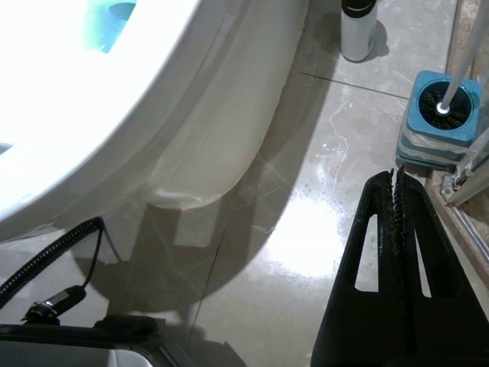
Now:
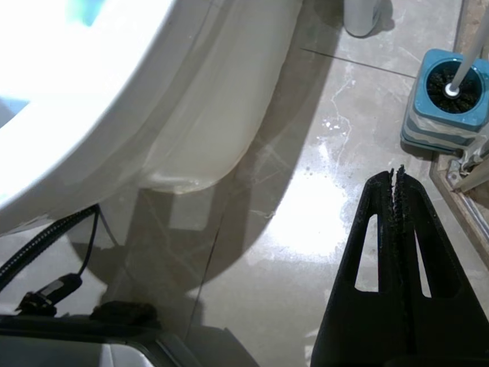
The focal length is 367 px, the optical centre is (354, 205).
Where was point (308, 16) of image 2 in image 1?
[308, 43]
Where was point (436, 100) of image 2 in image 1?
[428, 118]
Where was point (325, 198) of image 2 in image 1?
[324, 213]
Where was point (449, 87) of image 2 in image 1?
[440, 105]
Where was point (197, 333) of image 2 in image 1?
[197, 346]
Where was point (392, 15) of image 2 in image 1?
[386, 41]
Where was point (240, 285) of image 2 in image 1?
[240, 299]
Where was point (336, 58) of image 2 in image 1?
[334, 81]
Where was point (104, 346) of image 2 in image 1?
[110, 352]
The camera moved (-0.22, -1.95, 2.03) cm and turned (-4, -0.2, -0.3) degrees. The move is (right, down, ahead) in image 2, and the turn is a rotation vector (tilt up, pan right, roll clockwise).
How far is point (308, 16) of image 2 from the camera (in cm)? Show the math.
Same point in image 1: (308, 43)
Lens distortion: small
With the camera's turn undone = (308, 43) rotated by (4, 0.2, 0.3) degrees = (309, 11)
Disparity in y = 11 - 16 = -5 px, too small to triangulate
Depth by eye ~ 68.8 cm
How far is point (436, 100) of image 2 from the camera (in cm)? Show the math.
Same point in image 1: (428, 118)
Lens distortion: small
With the camera's turn undone = (428, 118) rotated by (4, 0.2, 0.3) degrees = (431, 91)
Disparity in y = 91 - 100 = -9 px, too small to triangulate
Depth by eye ~ 50.9 cm
